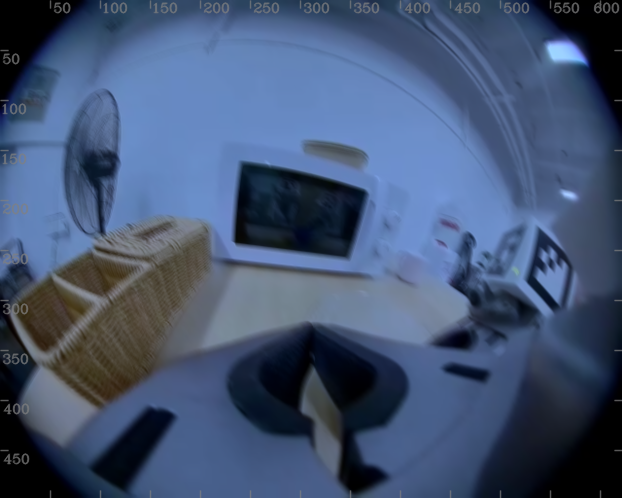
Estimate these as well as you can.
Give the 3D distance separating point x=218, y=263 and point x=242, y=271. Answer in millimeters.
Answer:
Approx. 68 mm
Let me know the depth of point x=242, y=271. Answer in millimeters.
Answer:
Approx. 304 mm
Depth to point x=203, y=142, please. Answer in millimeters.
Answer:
Approx. 723 mm
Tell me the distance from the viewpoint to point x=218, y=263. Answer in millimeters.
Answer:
Approx. 310 mm
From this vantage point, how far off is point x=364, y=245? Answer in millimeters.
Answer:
Approx. 331 mm
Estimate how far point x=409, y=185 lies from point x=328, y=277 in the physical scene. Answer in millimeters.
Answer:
Approx. 1244 mm
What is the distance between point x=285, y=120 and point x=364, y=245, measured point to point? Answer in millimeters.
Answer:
Approx. 998 mm
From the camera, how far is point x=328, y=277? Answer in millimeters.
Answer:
Approx. 362 mm
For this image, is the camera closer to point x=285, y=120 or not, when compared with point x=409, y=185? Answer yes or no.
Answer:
Yes
